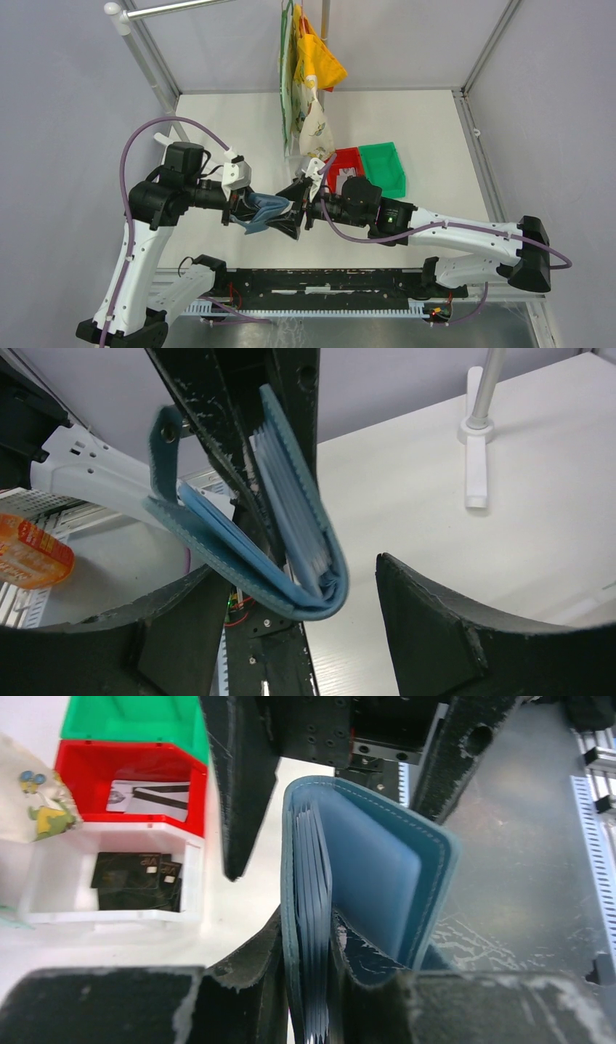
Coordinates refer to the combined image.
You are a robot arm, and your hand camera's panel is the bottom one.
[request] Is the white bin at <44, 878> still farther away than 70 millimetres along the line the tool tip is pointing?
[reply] yep
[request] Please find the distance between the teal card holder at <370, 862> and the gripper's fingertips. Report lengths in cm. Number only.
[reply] 4.5
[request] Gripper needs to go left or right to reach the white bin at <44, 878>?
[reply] left
